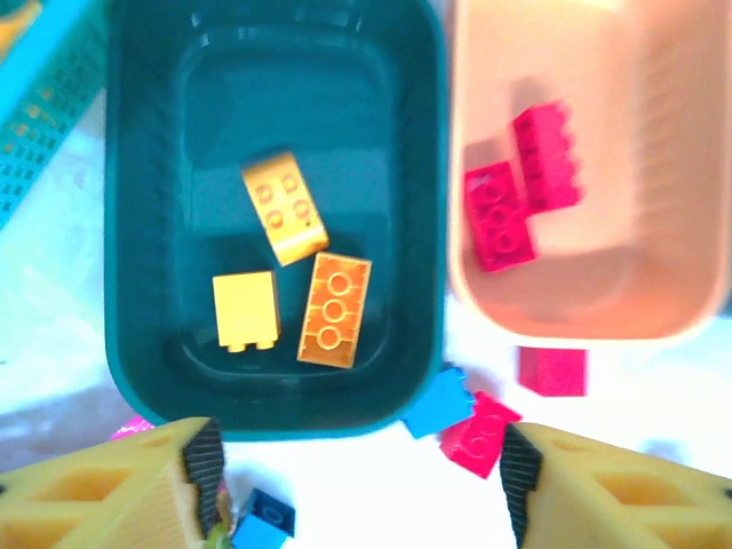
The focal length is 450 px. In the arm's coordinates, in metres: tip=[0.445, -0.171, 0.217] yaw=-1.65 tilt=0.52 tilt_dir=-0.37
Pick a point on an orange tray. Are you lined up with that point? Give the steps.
Orange tray: pixel (629, 268)
Where the gripper would land: (313, 349)
Offset right in the picture ≈ 0.215 m
Offset up in the picture ≈ 0.051 m
Picture right, in the arm's axes = (cos(yaw), sin(yaw)) = (cos(-1.65), sin(-1.65)) = (-0.079, -0.997)
Picture up, in the arm's axes = (-sin(yaw), cos(yaw)) = (0.997, -0.079)
Move = offset right × picture right + offset up × picture up = 0.215 × (-0.079, -0.997) + 0.051 × (0.997, -0.079) = (0.034, -0.218) m
Target = tip + move = (0.445, -0.171) + (0.034, -0.218) = (0.479, -0.389) m
Distance to move = √(0.034² + (-0.218)²) = 0.221 m
Lined up (within 0.02 m)? 0.221 ≥ 0.02, so no
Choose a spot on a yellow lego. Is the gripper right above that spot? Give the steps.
Yellow lego: pixel (286, 208)
Where the gripper would land: (313, 349)
Offset right in the picture ≈ -0.017 m
Offset up in the picture ≈ 0.082 m
Picture right, in the arm's axes = (cos(yaw), sin(yaw)) = (cos(-1.65), sin(-1.65)) = (-0.079, -0.997)
Picture up, in the arm's axes = (-sin(yaw), cos(yaw)) = (0.997, -0.079)
Move = offset right × picture right + offset up × picture up = -0.017 × (-0.079, -0.997) + 0.082 × (0.997, -0.079) = (0.083, 0.010) m
Target = tip + move = (0.445, -0.171) + (0.083, 0.010) = (0.528, -0.161) m
Distance to move = √(0.083² + 0.010²) = 0.084 m
Lined up (within 0.02 m)? 0.084 ≥ 0.02, so no
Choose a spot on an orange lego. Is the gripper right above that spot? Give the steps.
Orange lego: pixel (334, 311)
Where the gripper would land: (313, 349)
Offset right in the picture ≈ 0.012 m
Offset up in the picture ≈ 0.022 m
Picture right, in the arm's axes = (cos(yaw), sin(yaw)) = (cos(-1.65), sin(-1.65)) = (-0.079, -0.997)
Picture up, in the arm's axes = (-sin(yaw), cos(yaw)) = (0.997, -0.079)
Move = offset right × picture right + offset up × picture up = 0.012 × (-0.079, -0.997) + 0.022 × (0.997, -0.079) = (0.021, -0.014) m
Target = tip + move = (0.445, -0.171) + (0.021, -0.014) = (0.466, -0.185) m
Distance to move = √(0.021² + (-0.014)²) = 0.025 m
Lined up (within 0.02 m)? 0.025 ≥ 0.02, so no
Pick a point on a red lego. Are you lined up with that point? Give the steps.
Red lego: pixel (494, 208)
Where the gripper would land: (313, 349)
Offset right in the picture ≈ 0.110 m
Offset up in the picture ≈ 0.086 m
Picture right, in the arm's axes = (cos(yaw), sin(yaw)) = (cos(-1.65), sin(-1.65)) = (-0.079, -0.997)
Picture up, in the arm's axes = (-sin(yaw), cos(yaw)) = (0.997, -0.079)
Move = offset right × picture right + offset up × picture up = 0.110 × (-0.079, -0.997) + 0.086 × (0.997, -0.079) = (0.077, -0.116) m
Target = tip + move = (0.445, -0.171) + (0.077, -0.116) = (0.522, -0.287) m
Distance to move = √(0.077² + (-0.116)²) = 0.139 m
Lined up (within 0.02 m)? 0.139 ≥ 0.02, so no
